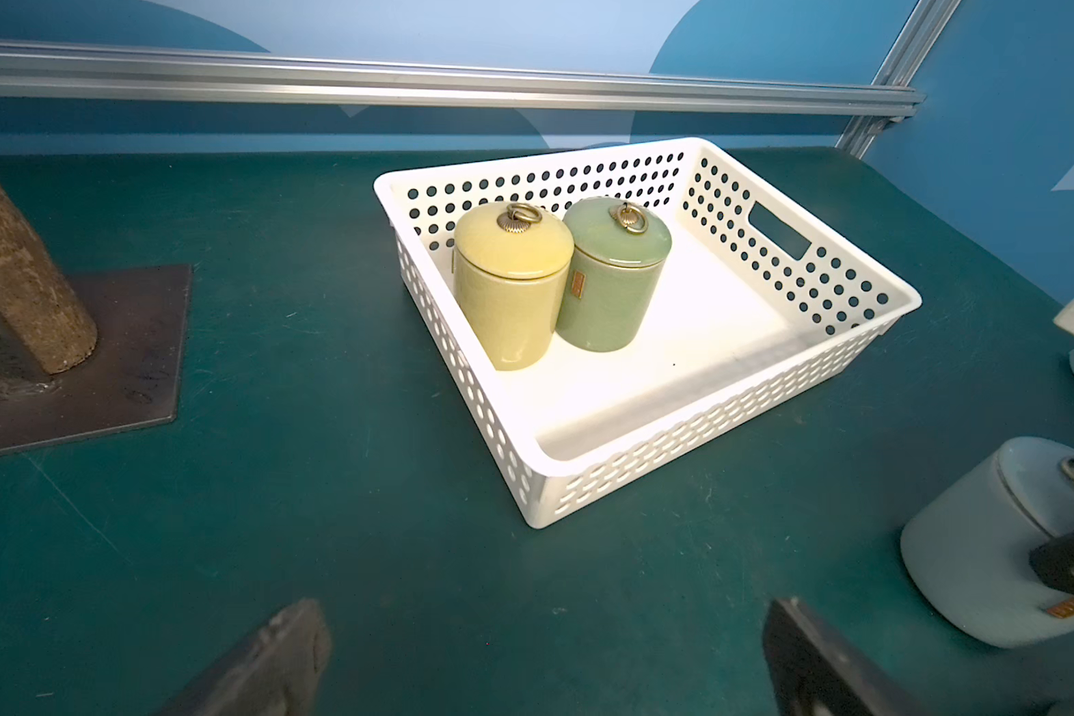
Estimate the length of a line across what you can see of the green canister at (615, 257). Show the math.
Real size ≈ 10.4 cm
Opposite edges: (609, 350), (620, 200)
Size in pixels = √((620 - 609)² + (350 - 200)²) = 150 px
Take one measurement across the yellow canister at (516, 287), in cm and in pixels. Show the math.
Real size ≈ 7.1 cm
Opposite edges: (453, 272), (561, 298)
Size in pixels = √((561 - 453)² + (298 - 272)²) = 111 px
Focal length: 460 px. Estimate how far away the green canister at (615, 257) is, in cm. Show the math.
Distance = focal length × real size / size in pixels = 460 × 10.4 / 150 = 31.9 cm
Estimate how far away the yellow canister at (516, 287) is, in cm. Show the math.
Distance = focal length × real size / size in pixels = 460 × 7.1 / 111 = 29.4 cm
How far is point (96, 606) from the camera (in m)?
0.209
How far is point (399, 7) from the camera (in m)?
0.446
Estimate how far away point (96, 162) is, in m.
0.415
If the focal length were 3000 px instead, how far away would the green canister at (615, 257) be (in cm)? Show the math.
Distance = focal length × real size / size in pixels = 3000 × 10.4 / 150 = 208.0 cm
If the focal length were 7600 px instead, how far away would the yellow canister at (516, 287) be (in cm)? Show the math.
Distance = focal length × real size / size in pixels = 7600 × 7.1 / 111 = 486.1 cm
